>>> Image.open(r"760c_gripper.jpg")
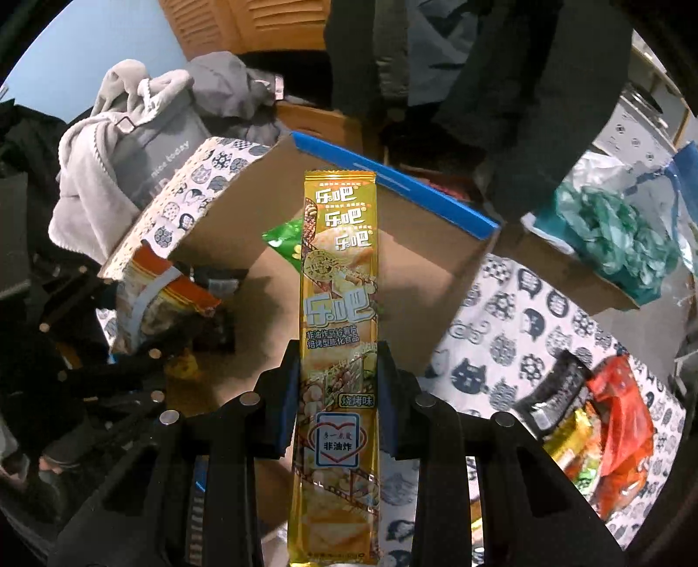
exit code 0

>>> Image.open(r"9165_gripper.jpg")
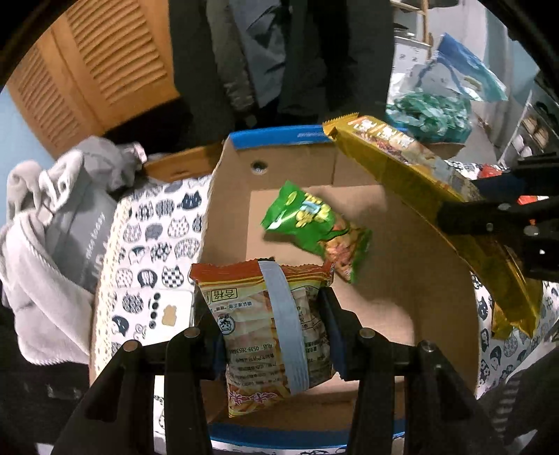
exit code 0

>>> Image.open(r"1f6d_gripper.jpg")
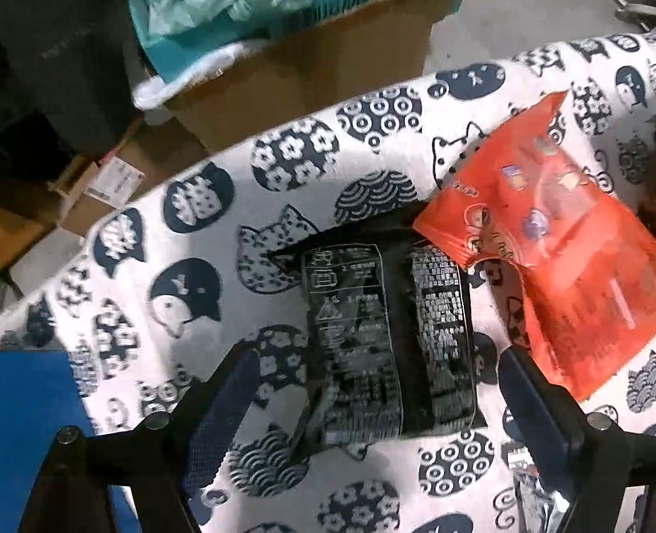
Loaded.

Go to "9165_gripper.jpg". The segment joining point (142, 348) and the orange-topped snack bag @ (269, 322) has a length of 6cm.
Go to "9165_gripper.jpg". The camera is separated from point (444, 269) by 17cm.
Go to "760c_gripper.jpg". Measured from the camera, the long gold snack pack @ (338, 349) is 11cm away.
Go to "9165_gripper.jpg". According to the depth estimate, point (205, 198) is 34cm from the camera.
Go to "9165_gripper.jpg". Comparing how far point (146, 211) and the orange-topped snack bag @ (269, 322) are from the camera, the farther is point (146, 211).
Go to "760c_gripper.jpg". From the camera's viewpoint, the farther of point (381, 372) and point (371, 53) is point (371, 53).
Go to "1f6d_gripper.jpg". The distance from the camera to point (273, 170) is 16cm.
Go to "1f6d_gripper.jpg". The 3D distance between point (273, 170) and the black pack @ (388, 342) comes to 9cm.
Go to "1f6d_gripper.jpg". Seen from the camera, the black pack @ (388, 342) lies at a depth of 13cm.
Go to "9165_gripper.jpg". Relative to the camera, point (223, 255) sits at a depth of 21cm.
